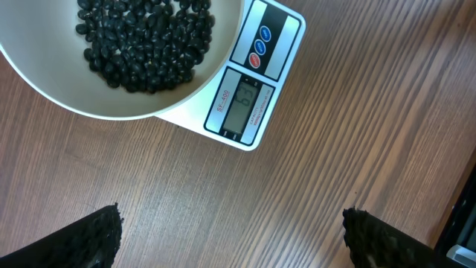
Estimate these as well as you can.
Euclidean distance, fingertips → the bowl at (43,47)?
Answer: About 20.1 cm.
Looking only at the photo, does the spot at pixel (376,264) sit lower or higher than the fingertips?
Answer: Lower.
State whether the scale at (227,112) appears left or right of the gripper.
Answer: Left.
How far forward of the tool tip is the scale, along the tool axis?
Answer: About 16.4 cm.
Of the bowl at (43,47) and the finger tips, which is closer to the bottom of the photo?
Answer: The finger tips.
